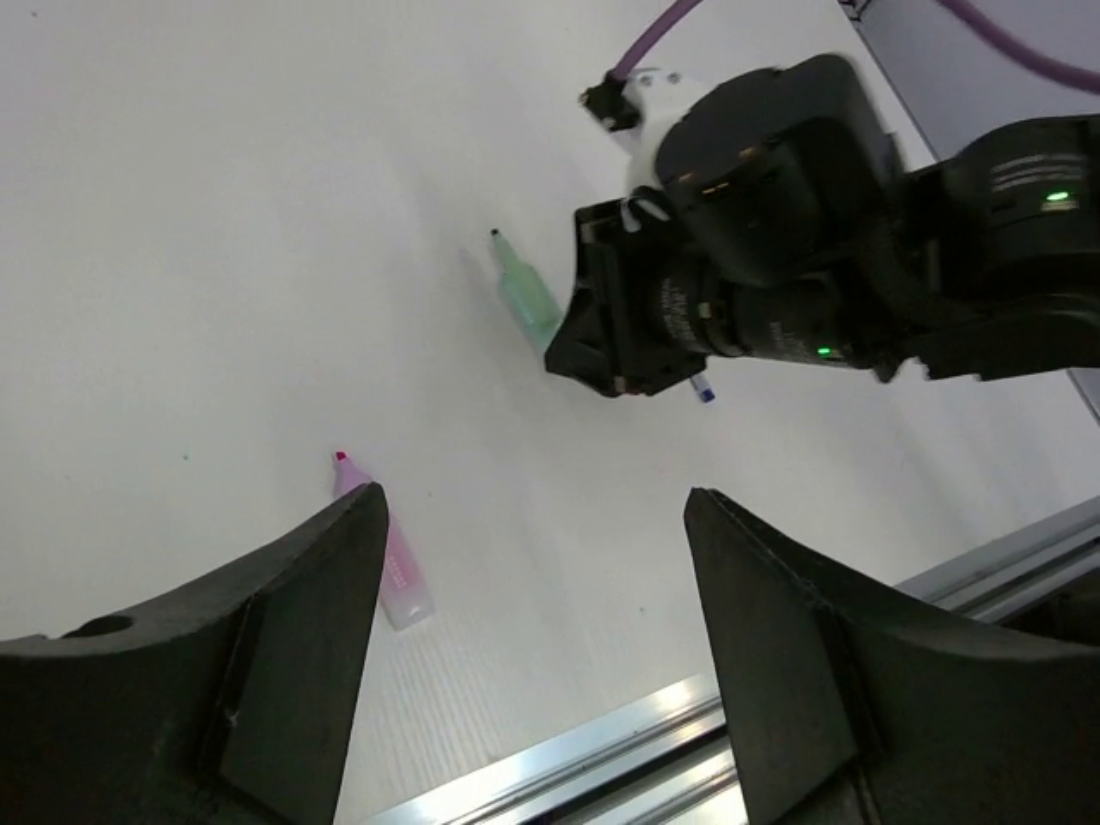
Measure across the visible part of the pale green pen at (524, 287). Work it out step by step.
Actual size ≈ 3.0 cm
Opposite edges: (504, 300), (541, 277)
Apparent size = √((541 − 504)² + (300 − 277)²) = 44 px
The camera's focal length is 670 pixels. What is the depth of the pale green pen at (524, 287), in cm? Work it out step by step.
Depth = focal length × actual size ÷ apparent size = 670 × 3.0 ÷ 44 = 45.7 cm
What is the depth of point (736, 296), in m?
0.280
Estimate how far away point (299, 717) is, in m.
0.096
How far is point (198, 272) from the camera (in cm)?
39.2
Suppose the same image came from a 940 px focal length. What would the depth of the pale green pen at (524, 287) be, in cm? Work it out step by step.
Depth = focal length × actual size ÷ apparent size = 940 × 3.0 ÷ 44 = 64.1 cm
